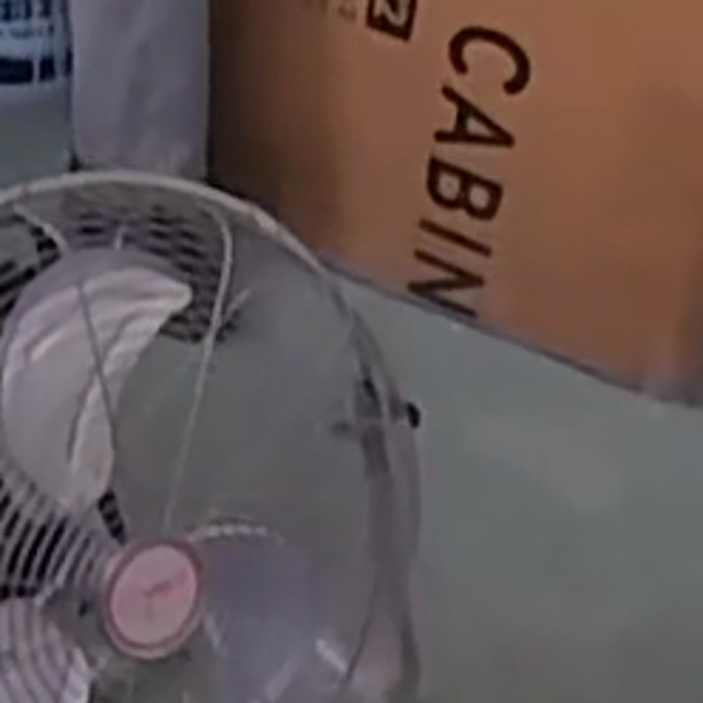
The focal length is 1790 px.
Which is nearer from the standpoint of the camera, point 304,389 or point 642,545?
point 304,389

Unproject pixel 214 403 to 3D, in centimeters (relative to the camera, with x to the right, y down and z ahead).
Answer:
(-9.5, 3.6, 123.5)

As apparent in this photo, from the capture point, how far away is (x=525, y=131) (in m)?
1.629

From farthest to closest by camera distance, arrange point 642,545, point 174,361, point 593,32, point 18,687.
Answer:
point 642,545
point 593,32
point 174,361
point 18,687

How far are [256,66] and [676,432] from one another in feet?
1.733

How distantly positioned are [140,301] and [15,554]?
0.170m

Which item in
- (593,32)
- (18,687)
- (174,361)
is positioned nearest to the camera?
(18,687)

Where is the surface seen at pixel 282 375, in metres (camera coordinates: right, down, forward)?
(-0.048, 0.017, 1.231)

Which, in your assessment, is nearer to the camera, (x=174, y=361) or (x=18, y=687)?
(x=18, y=687)

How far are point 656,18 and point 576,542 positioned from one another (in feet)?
1.653

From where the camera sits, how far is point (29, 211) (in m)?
1.018

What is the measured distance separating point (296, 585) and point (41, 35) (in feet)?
3.061

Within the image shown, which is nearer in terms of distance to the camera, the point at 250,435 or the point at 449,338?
the point at 250,435

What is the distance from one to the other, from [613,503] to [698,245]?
261 millimetres

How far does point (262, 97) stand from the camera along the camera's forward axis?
168.7cm

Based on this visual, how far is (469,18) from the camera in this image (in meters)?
1.585

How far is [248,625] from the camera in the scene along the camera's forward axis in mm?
1141

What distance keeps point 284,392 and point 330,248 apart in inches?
21.02

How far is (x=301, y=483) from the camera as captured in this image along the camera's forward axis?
1.272 metres

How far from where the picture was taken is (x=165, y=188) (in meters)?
1.047

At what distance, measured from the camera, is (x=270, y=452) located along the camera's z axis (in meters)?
1.256

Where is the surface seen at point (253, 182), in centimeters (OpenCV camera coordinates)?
(-9.5, -16.3, 173.1)

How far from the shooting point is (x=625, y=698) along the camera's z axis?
1.395 m
